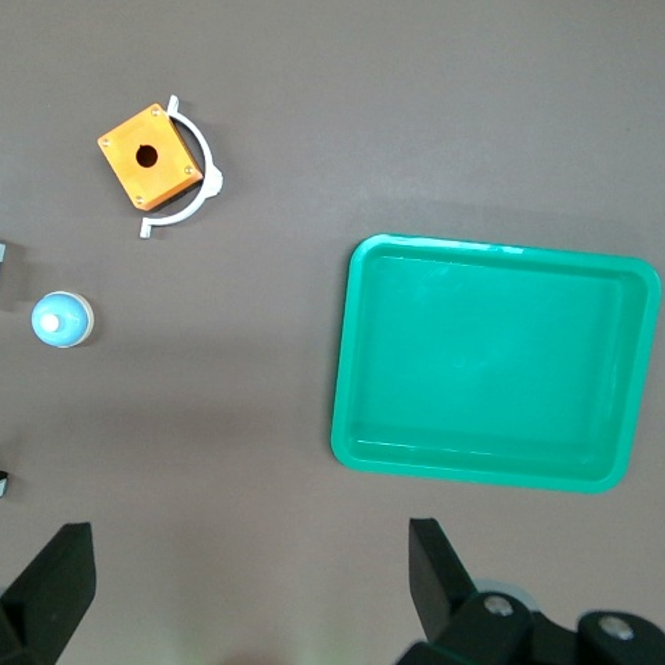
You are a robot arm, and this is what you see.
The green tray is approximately 33.0 centimeters in width.
